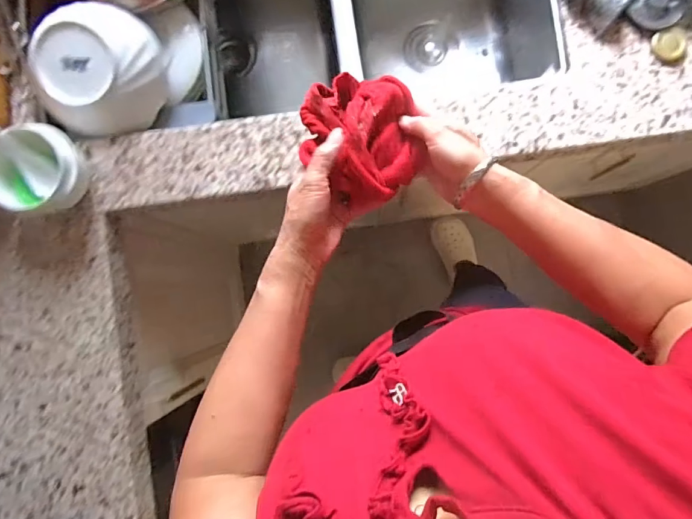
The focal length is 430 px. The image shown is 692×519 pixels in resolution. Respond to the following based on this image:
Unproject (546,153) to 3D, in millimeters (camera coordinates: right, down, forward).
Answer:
(291, -153, 599)

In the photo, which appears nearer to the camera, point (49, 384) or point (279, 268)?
point (279, 268)

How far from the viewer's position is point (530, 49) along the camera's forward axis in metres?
0.76

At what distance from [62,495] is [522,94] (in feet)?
2.81

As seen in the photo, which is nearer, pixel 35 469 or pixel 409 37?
pixel 35 469

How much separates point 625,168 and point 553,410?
840 mm

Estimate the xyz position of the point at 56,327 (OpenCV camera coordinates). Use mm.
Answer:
(-402, 95, 632)

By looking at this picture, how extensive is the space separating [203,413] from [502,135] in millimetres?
516

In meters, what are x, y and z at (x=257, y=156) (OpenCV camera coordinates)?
(-0.123, -0.147, 0.623)

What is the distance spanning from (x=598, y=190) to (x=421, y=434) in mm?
880

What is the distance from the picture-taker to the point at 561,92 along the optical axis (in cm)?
59.9

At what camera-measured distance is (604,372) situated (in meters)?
0.23

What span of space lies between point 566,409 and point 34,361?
2.272ft

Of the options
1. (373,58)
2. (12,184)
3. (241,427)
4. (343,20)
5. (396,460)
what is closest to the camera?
(396,460)

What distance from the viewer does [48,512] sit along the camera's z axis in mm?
618

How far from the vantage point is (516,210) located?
0.38m

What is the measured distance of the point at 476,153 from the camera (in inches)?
15.42

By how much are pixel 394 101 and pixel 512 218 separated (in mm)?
162

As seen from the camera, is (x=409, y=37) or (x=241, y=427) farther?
(x=409, y=37)

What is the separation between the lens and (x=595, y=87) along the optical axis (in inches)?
23.52

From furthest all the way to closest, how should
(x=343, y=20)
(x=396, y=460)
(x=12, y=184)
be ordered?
(x=343, y=20) > (x=12, y=184) > (x=396, y=460)

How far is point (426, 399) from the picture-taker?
0.914 ft

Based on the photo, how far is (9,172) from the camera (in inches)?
23.15
